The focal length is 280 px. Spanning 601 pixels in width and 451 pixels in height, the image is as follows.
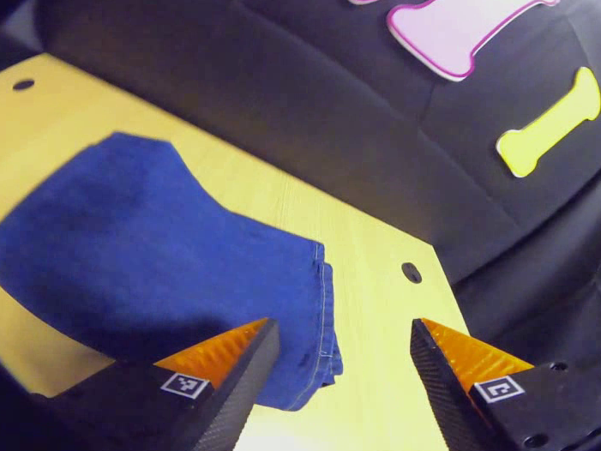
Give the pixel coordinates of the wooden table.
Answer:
(366,419)

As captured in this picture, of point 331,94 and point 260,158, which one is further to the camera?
point 260,158

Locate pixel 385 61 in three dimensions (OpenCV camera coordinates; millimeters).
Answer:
(98, -233, 273)

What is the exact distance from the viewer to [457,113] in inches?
12.43

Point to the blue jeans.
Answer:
(143, 255)

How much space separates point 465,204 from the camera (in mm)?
484

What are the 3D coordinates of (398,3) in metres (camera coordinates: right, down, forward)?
(0.097, -0.288, 0.198)

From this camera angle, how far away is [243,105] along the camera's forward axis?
36.0 cm

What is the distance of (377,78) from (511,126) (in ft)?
0.804

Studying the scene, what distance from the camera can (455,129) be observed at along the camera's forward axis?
33.9cm

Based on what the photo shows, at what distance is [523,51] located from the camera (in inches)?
7.99

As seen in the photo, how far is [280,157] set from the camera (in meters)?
0.444

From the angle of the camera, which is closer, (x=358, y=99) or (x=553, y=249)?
(x=358, y=99)

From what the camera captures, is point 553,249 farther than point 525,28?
Yes

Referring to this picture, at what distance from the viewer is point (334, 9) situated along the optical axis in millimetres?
220

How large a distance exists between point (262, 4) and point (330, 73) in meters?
0.140

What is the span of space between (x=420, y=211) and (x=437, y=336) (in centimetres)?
45.5

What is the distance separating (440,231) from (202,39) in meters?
0.627

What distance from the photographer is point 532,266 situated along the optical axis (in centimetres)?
55.0
